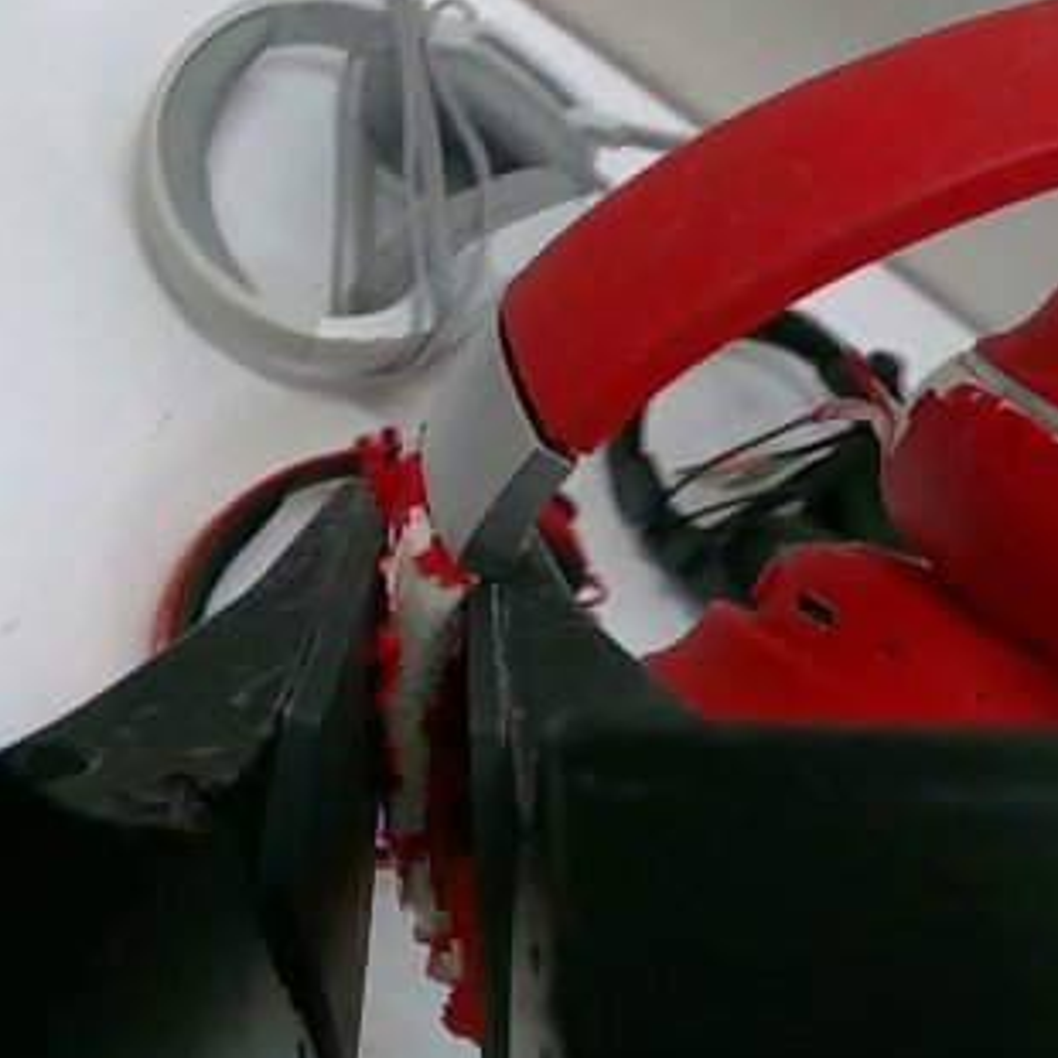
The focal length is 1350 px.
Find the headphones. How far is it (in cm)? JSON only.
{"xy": [479, 141], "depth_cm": 56.1}
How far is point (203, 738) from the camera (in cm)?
8.0
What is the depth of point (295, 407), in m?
0.58
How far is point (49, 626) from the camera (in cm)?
50.1
